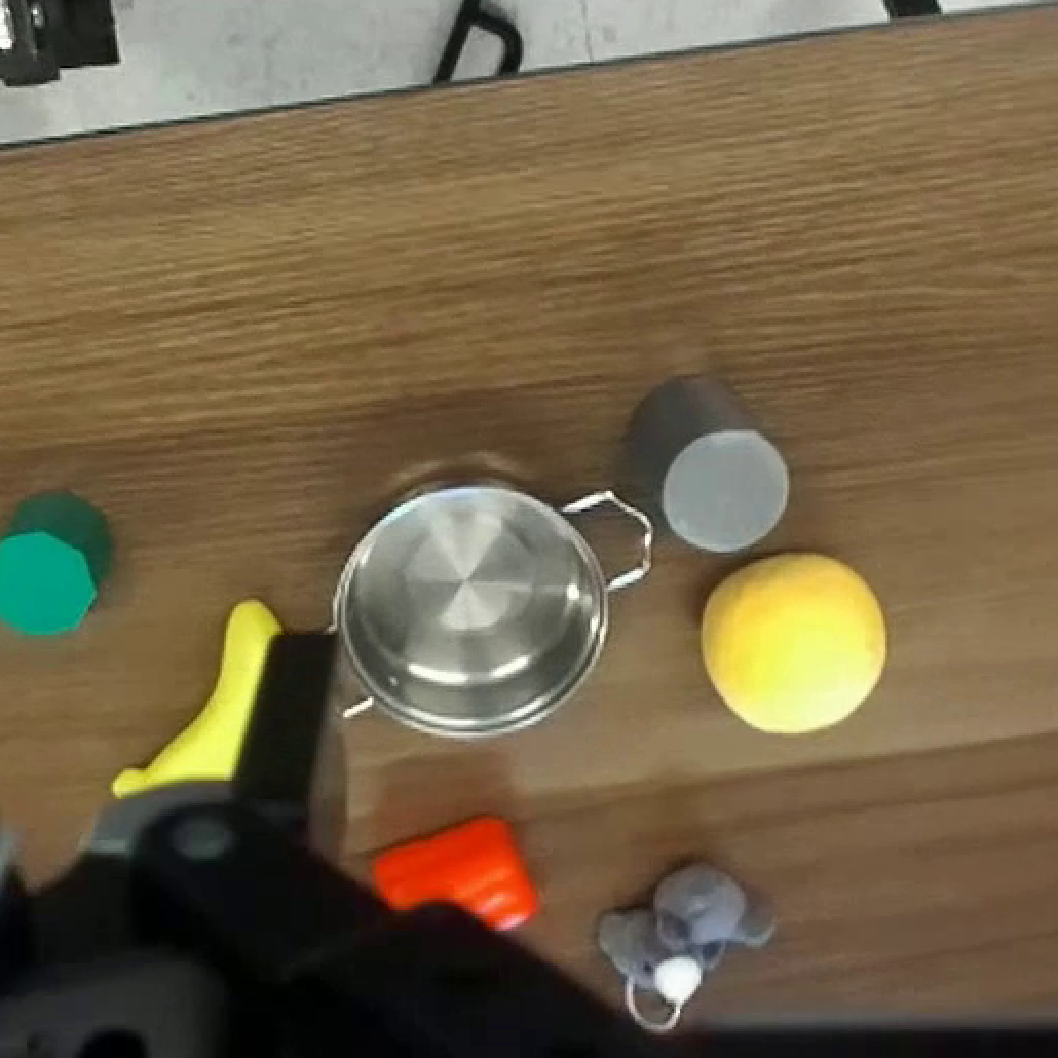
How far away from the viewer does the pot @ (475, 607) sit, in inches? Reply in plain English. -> The pot @ (475, 607) appears at a camera distance of 22.8 inches.
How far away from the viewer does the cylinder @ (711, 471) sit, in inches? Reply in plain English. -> The cylinder @ (711, 471) appears at a camera distance of 19.6 inches.
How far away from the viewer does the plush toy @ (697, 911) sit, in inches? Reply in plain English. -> The plush toy @ (697, 911) appears at a camera distance of 24.0 inches.
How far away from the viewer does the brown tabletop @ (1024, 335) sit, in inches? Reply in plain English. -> The brown tabletop @ (1024, 335) appears at a camera distance of 21.9 inches.
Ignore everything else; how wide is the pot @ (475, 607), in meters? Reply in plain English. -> In reality, the pot @ (475, 607) is 0.102 meters wide.
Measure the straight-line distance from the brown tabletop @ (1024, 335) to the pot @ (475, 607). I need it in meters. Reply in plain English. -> The straight-line distance between the brown tabletop @ (1024, 335) and the pot @ (475, 607) is 0.228 meters.
